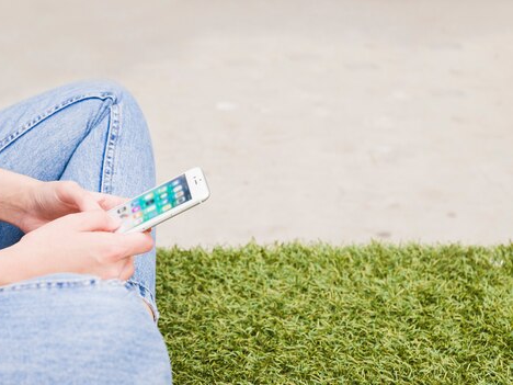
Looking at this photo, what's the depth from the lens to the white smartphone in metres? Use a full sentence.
From the lens, the white smartphone is about 1.34 m away.
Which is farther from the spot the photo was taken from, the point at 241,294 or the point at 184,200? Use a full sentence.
Between the point at 241,294 and the point at 184,200, the one lying at greater depth is the point at 241,294.
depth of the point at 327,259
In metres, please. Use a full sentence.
The point at 327,259 appears at a camera distance of 1.90 m.
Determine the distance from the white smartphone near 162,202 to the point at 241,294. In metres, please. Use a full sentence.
The vector from the white smartphone near 162,202 to the point at 241,294 has a length of 0.50 m.
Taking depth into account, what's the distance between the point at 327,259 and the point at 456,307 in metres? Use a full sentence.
The distance from the point at 327,259 to the point at 456,307 is 0.22 m.
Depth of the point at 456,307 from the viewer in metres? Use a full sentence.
The point at 456,307 lies at roughly 1.76 m from the camera.
